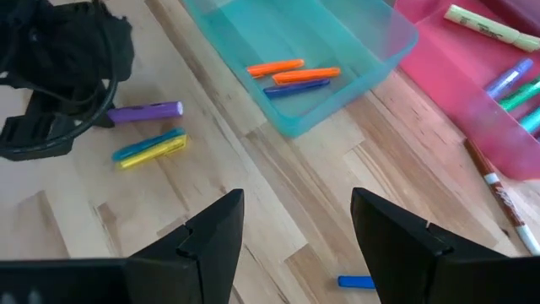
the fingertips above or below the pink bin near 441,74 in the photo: Below.
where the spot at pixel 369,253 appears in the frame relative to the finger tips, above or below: Below.
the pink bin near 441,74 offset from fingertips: 179 millimeters right, then 30 millimeters up, then 225 millimeters forward.
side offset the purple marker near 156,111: 150 millimeters left.
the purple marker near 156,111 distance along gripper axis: 221 millimeters.
